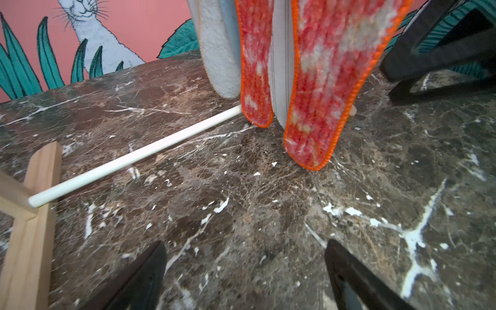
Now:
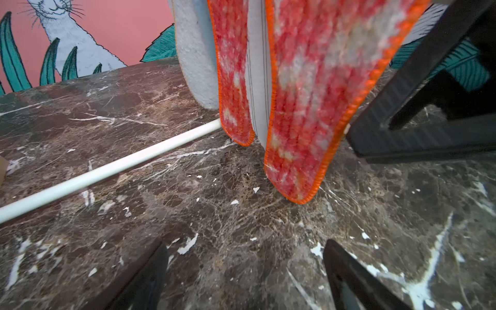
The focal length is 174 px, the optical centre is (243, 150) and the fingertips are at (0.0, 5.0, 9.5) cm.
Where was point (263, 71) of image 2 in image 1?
[285, 59]
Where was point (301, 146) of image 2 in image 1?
[318, 118]
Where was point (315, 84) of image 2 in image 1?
[331, 66]
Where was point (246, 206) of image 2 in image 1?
[267, 177]
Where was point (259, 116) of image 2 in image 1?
[279, 98]
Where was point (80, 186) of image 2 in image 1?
[126, 164]
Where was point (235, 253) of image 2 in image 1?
[260, 211]
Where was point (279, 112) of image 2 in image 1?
[300, 91]
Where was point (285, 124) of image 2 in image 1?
[305, 101]
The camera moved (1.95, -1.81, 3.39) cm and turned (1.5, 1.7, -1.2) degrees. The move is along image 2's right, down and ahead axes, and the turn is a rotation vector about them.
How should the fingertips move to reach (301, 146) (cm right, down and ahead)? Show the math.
Match in image 1: (318, 118)
Lens distortion: small, but non-square pixels can throw off triangulation
Depth ≈ 12.5 cm
Right of the camera = (x − centre x) × depth ÷ focal length = (301 − 243) × 12.5 ÷ 174 = 4.2 cm
Down from the camera = (y − centre y) × depth ÷ focal length = (146 − 150) × 12.5 ÷ 174 = -0.3 cm
Offset = (right, down, depth) − fingertips = (4.2, -0.3, 12.5) − (0.0, 5.0, 9.5) = (4.2, -5.3, 3.0) cm
If I closed now, would that point be between the fingertips? no
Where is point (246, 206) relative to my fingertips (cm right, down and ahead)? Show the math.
Match in image 1: (267, 177)
Lens distortion: small
Without the rotation = (267, 177) rotated by (-1.5, -1.7, 1.2) degrees = (261, 182)
Parallax in y = 182 − 206 = -24 px
Pixels from centre = 182 − 150 = 32 px
Depth = (focal length × move down − pixels from centre × move ahead) ÷ parallax = (174 × (-1.81) − 32 × 3.39) ÷ (-24) = (-314.94 − 108.48) ÷ (-24) = -423.42 ÷ (-24) = 17.6 cm
Right of the camera ≈ 0.3 cm
Down from the camera ≈ 5.3 cm
Offset = (right, down, depth) − fingertips = (0.3, 5.3, 17.6) − (0.0, 5.0, 9.5) = (0.3, 0.3, 8.1) cm
If I closed now, would that point be between the fingertips? no
